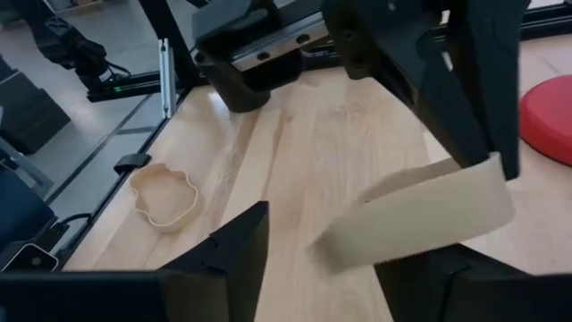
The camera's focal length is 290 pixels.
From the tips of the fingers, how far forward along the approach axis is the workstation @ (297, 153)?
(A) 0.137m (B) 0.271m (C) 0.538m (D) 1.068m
B

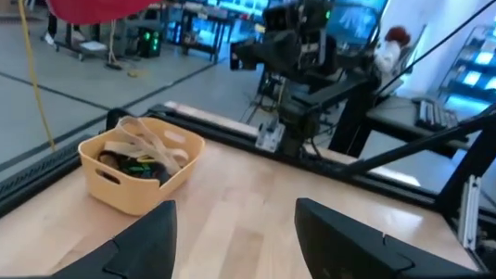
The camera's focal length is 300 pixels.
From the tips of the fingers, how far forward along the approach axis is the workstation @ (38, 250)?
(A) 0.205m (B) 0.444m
A

